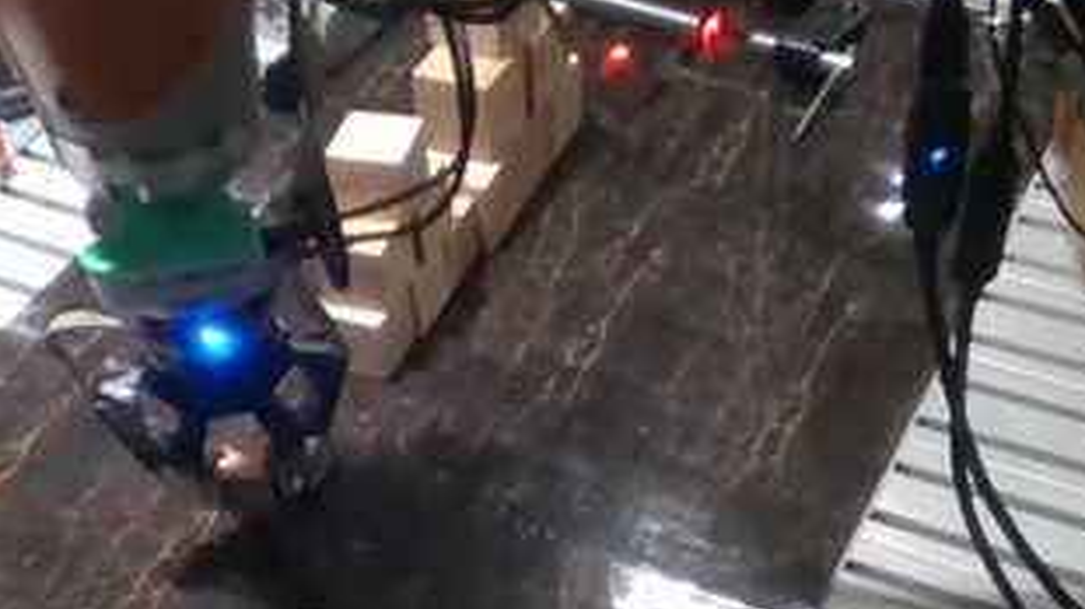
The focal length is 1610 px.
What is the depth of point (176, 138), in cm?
70.9
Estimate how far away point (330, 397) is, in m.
0.897
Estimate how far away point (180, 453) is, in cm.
90.8
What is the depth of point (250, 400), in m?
0.875
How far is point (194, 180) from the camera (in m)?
0.733
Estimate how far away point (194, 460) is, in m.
0.907
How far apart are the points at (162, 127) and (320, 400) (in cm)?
22.5
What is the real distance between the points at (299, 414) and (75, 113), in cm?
26.2
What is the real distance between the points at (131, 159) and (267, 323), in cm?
14.3
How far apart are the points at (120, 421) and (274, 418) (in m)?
0.083
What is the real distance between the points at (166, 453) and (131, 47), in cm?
29.4
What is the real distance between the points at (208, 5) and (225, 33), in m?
0.021
